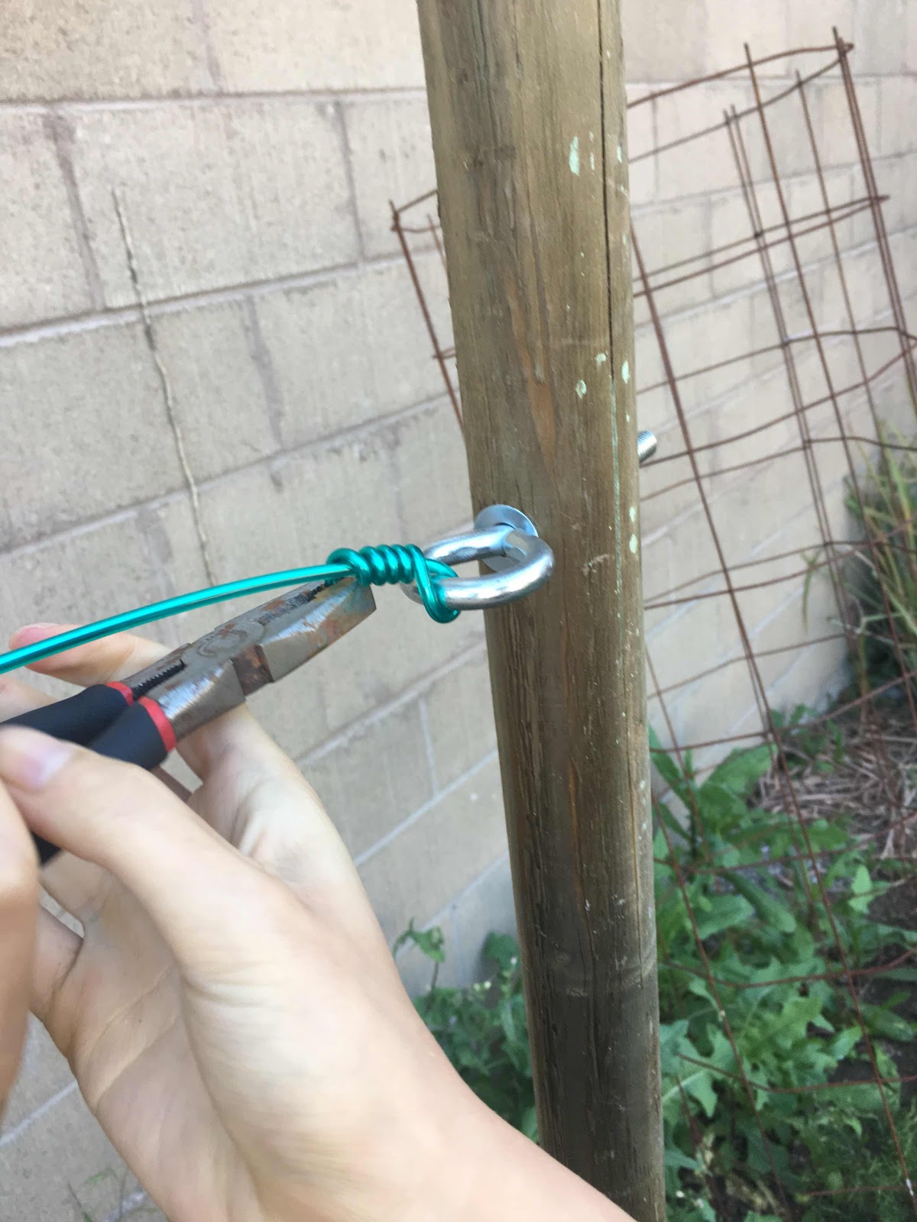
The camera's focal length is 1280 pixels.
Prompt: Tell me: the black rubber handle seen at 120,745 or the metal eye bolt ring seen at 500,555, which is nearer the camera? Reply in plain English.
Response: Should be the black rubber handle.

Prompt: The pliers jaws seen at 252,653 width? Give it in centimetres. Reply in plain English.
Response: That'd be about 2.2 cm.

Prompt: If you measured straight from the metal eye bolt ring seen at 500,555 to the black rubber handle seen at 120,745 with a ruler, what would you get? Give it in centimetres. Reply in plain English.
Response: That's roughly 14.4 cm.

